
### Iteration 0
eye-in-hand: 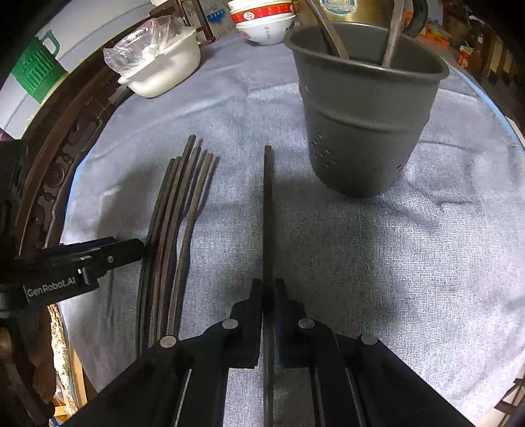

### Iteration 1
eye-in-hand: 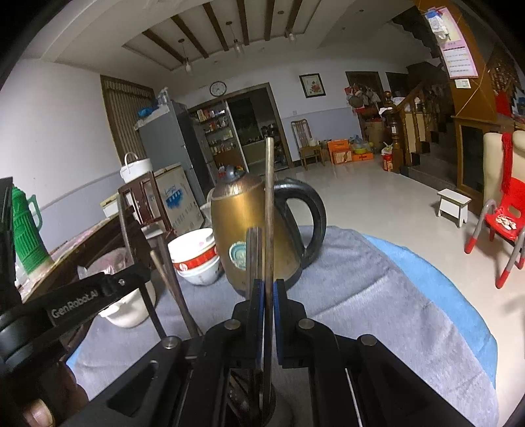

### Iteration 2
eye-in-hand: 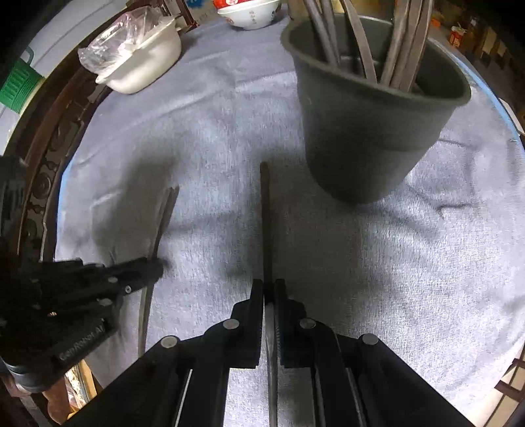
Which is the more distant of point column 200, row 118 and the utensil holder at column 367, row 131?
point column 200, row 118
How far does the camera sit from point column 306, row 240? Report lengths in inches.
5.2
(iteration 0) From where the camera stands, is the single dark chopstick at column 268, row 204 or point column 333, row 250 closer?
point column 333, row 250
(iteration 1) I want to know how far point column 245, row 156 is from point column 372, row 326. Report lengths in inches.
192.8
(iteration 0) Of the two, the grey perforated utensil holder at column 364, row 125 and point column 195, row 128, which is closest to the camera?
grey perforated utensil holder at column 364, row 125
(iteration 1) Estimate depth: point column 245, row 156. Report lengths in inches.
184.4
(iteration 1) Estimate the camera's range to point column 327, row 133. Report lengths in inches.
158.4
